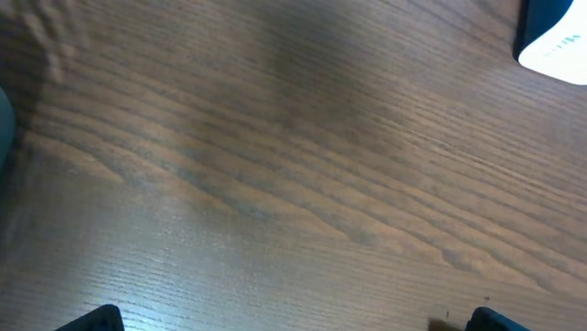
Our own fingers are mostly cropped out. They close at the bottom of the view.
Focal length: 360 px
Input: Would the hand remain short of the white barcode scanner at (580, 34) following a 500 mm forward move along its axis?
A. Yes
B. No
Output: B. No
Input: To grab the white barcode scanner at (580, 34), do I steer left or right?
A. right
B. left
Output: A. right
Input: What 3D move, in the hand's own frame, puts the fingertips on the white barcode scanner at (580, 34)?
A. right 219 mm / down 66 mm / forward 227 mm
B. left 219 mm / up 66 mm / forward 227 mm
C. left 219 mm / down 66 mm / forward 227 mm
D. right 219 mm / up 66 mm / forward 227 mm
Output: D. right 219 mm / up 66 mm / forward 227 mm
